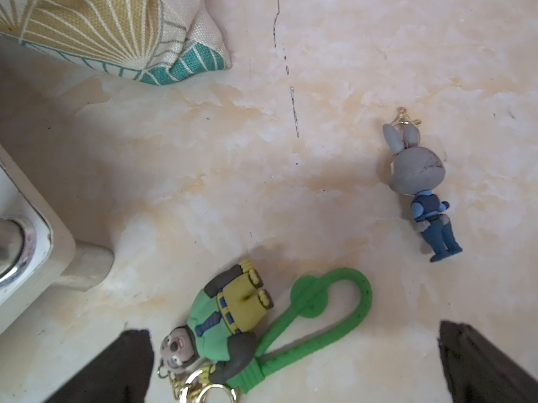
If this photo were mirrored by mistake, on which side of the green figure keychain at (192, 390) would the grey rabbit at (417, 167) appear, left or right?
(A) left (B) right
A
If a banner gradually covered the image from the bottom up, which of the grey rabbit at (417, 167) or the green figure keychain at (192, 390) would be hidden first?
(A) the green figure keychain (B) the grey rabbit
A
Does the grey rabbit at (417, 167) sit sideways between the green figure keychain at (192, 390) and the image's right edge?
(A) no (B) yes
B
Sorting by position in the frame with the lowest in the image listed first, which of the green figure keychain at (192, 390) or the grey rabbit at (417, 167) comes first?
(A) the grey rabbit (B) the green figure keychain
B
